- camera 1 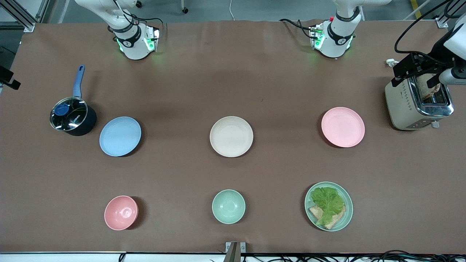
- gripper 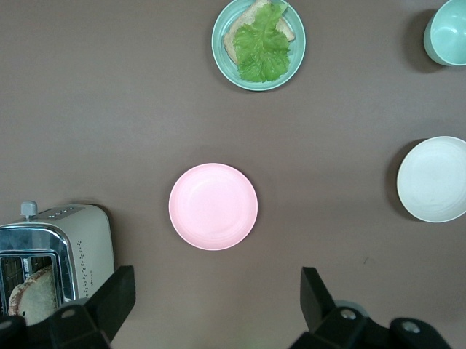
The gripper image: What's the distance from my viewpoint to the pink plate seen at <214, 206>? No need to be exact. 0.65 meters.
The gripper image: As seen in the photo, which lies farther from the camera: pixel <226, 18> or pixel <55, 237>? Pixel <226, 18>.
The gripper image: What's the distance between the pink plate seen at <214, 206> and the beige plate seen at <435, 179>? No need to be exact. 0.51 meters.
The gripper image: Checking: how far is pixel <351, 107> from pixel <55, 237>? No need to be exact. 0.65 meters.
